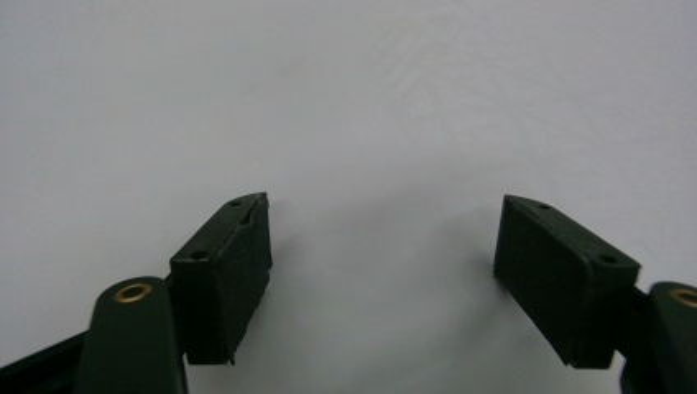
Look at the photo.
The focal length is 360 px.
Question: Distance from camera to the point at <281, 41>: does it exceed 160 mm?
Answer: yes

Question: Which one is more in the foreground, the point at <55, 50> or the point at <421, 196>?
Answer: the point at <421, 196>

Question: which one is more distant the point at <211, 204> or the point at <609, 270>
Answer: the point at <211, 204>

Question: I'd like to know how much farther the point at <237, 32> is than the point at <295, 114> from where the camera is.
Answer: about 28 mm

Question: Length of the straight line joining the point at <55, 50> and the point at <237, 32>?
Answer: about 100 mm

